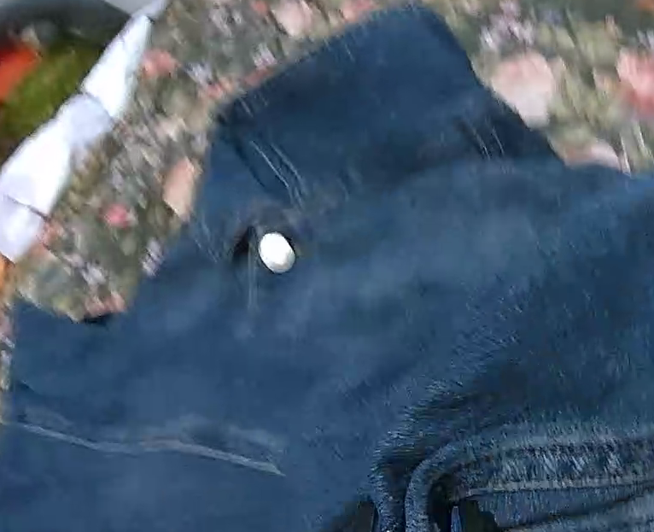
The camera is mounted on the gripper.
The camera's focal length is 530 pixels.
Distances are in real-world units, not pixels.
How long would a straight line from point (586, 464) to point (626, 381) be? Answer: 0.8in
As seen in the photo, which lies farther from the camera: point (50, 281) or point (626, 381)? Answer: Point (50, 281)
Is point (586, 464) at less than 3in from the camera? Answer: No
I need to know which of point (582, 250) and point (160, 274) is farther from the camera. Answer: Point (160, 274)
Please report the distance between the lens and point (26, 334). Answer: 12.7in
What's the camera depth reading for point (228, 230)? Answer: 11.5in
